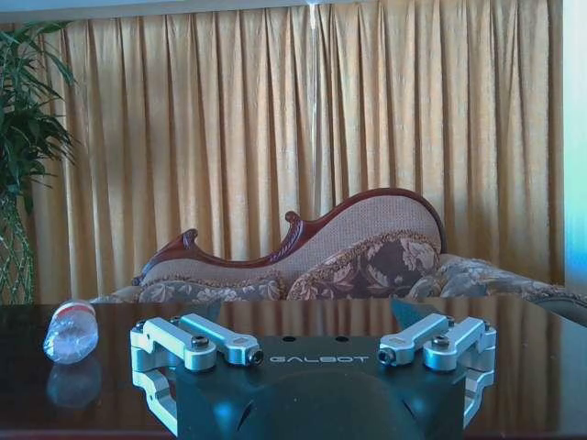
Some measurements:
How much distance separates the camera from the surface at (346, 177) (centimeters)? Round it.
The camera is 247 cm from the surface at (346, 177).
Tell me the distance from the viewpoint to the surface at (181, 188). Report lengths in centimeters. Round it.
Roughly 251 cm from the viewpoint.
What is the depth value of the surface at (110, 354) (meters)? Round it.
Looks like 0.51 m.
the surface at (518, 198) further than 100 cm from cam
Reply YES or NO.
YES.
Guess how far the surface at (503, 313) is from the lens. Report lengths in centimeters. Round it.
Its depth is about 63 cm.
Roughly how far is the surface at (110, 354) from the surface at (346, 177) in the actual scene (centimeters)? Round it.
roughly 212 cm
